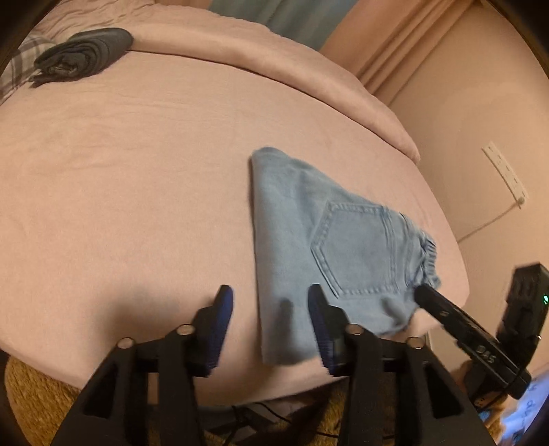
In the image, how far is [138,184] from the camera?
0.534 ft

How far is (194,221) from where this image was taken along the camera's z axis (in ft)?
0.567

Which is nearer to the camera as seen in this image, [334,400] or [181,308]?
[181,308]

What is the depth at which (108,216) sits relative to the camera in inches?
5.31

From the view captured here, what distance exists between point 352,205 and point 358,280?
0.257 feet

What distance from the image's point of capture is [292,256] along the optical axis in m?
0.168

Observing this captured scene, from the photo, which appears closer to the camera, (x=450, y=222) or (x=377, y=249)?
(x=377, y=249)

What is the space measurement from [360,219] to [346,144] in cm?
31.1

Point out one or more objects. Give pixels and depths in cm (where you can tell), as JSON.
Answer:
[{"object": "dark folded garment", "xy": [82, 55]}, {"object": "folded pants", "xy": [329, 247], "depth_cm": 19.2}, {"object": "pink bed", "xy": [137, 178], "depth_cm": 16.5}]

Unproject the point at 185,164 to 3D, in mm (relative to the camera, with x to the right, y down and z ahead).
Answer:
(-92, -74, 201)

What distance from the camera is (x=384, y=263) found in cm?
20.5

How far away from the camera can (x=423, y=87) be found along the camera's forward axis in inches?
36.98

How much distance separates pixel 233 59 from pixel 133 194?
516mm

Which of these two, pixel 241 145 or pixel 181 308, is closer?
pixel 181 308

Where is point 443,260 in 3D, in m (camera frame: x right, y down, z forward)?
(0.435, 0.068, 0.408)

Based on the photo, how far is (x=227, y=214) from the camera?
0.192 m

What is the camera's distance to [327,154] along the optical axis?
14.22 inches

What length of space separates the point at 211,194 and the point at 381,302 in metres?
0.203
